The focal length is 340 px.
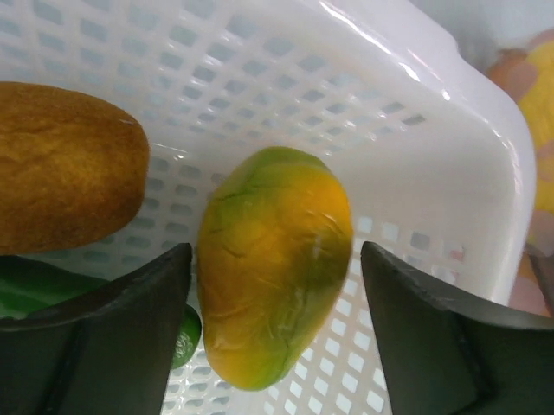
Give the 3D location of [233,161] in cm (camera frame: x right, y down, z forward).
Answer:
(-2.2, -2.2, 16.1)

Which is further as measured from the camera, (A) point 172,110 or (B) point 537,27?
(B) point 537,27

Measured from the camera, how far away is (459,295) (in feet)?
0.284

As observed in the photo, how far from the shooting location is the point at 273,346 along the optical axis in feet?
0.371

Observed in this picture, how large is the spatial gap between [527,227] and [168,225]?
0.469ft

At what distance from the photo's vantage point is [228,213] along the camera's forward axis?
10.8 cm

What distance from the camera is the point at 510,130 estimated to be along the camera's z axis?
0.355 feet

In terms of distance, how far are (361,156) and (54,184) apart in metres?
0.113

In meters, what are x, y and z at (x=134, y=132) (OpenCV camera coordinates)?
(-0.047, -0.024, 0.110)

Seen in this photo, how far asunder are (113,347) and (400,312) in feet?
0.257

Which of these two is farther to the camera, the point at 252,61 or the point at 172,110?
the point at 172,110

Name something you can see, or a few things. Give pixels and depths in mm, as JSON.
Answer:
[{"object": "white tray", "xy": [389, 130], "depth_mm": 123}]

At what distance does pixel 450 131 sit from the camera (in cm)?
11.2

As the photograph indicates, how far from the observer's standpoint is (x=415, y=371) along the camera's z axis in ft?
0.295

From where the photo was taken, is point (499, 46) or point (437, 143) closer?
point (437, 143)

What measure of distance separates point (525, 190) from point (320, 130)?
75 millimetres

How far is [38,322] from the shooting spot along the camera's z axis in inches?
2.54

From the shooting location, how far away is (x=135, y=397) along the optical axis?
90 millimetres
